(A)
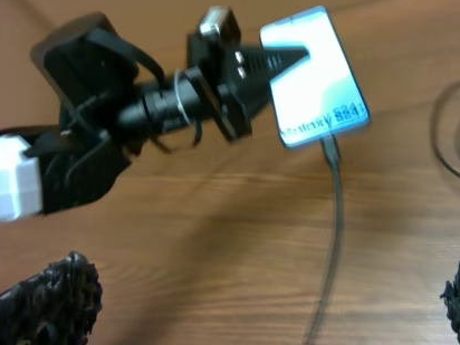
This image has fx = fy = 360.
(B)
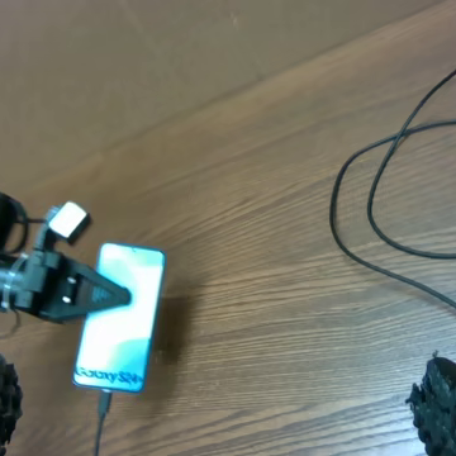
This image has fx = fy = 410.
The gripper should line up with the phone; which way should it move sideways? Left
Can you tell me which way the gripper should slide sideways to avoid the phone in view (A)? Left
